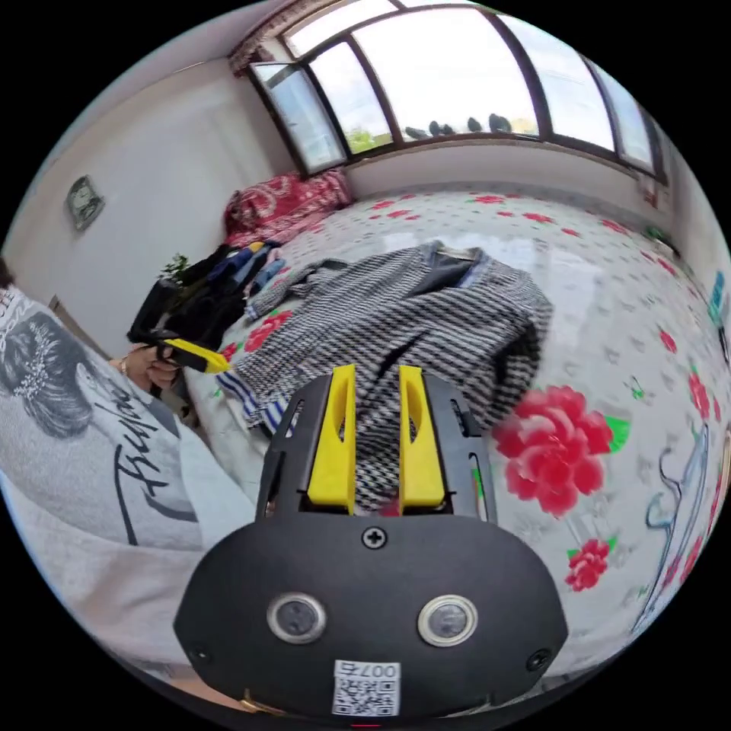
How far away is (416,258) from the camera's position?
1.604 ft

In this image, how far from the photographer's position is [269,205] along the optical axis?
1.186 m

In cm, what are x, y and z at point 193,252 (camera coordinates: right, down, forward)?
(-139.6, -97.1, 120.5)

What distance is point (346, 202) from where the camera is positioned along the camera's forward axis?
57.31 inches

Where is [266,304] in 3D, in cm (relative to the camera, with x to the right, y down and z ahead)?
(-34.6, -23.8, 66.4)

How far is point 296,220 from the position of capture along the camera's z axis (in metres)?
1.328

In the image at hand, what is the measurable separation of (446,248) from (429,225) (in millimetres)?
342

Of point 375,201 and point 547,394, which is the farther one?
point 375,201

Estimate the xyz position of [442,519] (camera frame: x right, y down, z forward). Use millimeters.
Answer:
(20, 38, 47)

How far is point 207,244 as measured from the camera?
126.4 cm

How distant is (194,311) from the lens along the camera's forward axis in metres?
0.658

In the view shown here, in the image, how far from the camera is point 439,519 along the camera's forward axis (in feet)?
0.154

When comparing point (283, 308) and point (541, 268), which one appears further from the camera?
point (283, 308)

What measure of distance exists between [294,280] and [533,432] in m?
0.757

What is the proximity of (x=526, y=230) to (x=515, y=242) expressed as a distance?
0.142m

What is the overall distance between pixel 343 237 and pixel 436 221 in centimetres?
46.0

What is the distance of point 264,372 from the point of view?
0.427 meters

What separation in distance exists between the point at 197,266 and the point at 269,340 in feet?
3.085

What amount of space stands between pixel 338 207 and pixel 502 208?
1.329 meters

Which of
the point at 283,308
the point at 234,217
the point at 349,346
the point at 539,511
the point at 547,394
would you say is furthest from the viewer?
the point at 234,217

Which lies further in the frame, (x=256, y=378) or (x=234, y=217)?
(x=234, y=217)

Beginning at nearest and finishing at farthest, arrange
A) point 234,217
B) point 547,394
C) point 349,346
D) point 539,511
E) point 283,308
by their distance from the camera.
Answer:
1. point 539,511
2. point 547,394
3. point 349,346
4. point 283,308
5. point 234,217

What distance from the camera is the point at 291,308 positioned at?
2.047 ft
